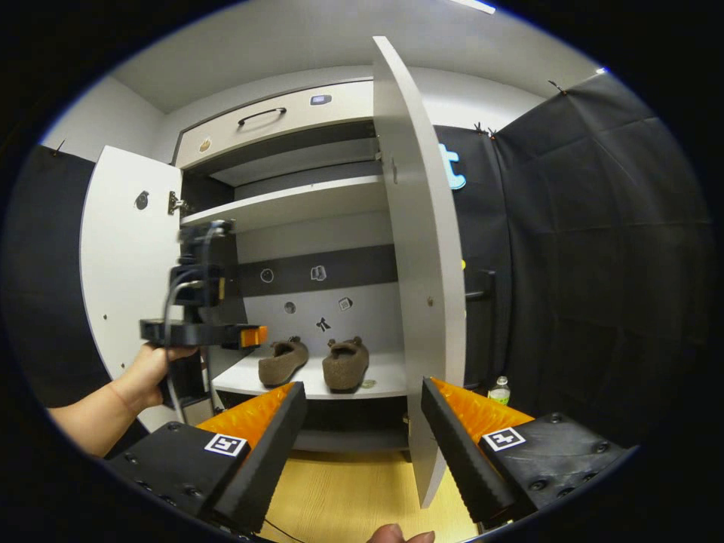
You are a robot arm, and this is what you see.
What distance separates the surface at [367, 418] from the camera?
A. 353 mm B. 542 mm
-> B.
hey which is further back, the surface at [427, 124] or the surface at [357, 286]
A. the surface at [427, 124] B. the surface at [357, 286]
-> B.
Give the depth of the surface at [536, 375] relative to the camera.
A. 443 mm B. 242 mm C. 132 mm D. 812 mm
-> D.
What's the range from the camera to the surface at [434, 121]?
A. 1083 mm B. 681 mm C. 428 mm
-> A.
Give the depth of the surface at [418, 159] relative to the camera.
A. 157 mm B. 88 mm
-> A.
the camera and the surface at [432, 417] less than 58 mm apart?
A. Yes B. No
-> B.
